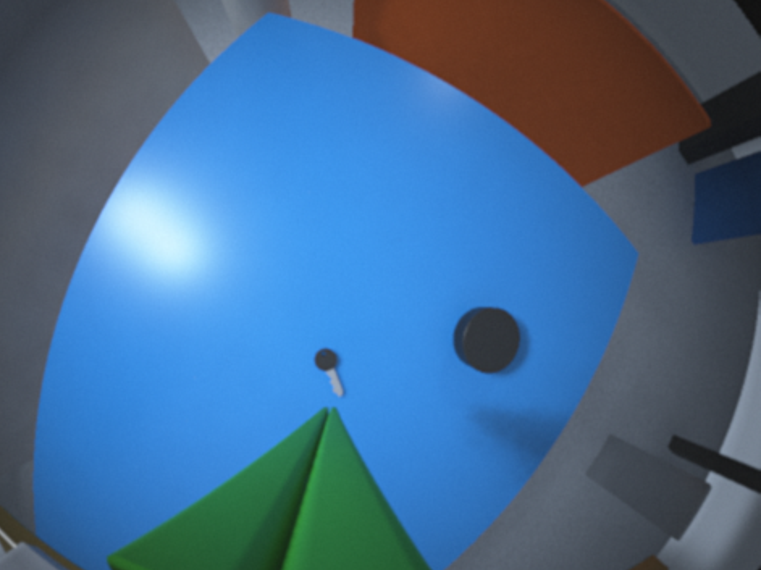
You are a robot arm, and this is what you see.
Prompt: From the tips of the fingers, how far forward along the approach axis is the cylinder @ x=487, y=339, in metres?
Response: 0.094 m

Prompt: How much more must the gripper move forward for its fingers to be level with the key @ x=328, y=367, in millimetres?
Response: 110 mm

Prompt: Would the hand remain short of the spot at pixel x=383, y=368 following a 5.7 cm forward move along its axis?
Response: Yes

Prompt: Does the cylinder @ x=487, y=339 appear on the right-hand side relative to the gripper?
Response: Yes

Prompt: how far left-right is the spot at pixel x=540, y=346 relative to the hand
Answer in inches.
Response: Right by 7.3 in

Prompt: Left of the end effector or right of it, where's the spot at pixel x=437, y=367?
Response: Right

